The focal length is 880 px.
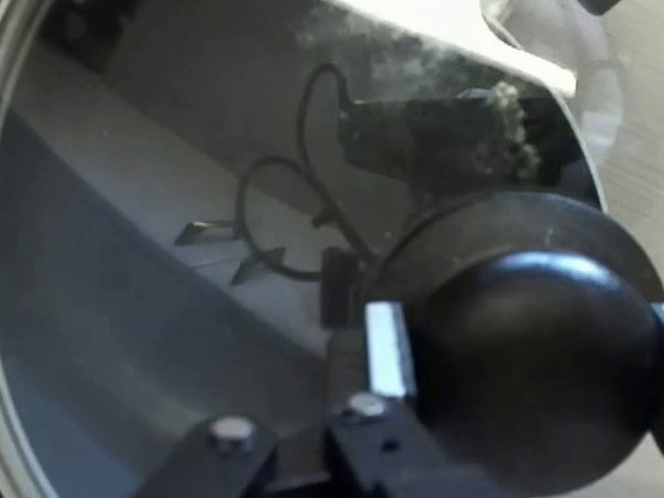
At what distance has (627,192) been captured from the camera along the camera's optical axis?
374 millimetres

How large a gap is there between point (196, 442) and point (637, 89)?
30.3cm

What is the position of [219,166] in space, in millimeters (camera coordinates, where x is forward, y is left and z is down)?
(204, 26, -19)

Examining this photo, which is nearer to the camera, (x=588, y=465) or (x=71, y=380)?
(x=588, y=465)

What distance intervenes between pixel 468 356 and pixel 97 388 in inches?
4.19

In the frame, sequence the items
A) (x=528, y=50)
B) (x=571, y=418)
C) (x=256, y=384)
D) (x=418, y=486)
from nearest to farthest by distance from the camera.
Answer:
(x=418, y=486)
(x=571, y=418)
(x=528, y=50)
(x=256, y=384)

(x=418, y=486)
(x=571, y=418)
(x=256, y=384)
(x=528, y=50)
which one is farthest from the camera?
(x=256, y=384)

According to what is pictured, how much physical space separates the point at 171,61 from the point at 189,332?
6.4 cm

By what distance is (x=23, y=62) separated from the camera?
202 mm

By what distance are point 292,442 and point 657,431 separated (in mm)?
74

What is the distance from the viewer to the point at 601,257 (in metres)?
0.162

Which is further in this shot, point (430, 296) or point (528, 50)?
point (528, 50)

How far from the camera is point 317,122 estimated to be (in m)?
0.199

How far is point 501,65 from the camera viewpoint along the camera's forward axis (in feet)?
0.636

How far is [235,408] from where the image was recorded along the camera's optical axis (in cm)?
21.9

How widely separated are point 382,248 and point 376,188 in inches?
0.55

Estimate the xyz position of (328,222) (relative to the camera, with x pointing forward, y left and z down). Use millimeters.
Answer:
(204, 1, -6)

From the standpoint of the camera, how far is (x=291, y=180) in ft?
0.666

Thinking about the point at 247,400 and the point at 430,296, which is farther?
the point at 247,400

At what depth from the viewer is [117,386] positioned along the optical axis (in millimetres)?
219

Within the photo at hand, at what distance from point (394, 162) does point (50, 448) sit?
11.2 cm

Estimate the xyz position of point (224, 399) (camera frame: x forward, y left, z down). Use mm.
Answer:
(219, 27, 38)

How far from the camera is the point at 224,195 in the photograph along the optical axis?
20.6 cm
